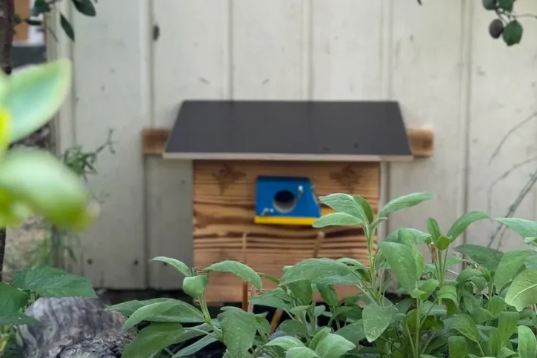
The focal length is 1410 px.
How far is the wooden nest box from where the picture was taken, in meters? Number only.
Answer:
2.57
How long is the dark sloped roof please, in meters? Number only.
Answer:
0.43
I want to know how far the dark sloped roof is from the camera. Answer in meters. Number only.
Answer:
2.62
